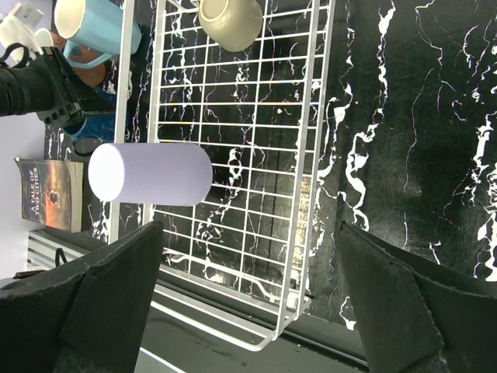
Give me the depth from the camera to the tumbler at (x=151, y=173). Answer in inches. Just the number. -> 12.8
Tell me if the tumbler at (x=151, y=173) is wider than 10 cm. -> No
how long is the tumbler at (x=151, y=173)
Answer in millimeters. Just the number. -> 144
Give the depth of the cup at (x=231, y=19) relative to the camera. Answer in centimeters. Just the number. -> 33.2
